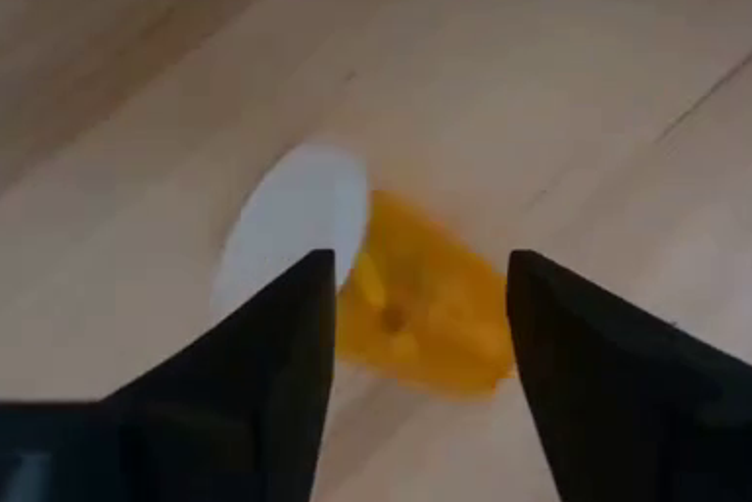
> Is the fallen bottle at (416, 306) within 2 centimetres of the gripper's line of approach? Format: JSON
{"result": false}
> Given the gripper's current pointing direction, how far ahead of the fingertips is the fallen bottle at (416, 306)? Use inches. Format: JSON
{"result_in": 2.3}
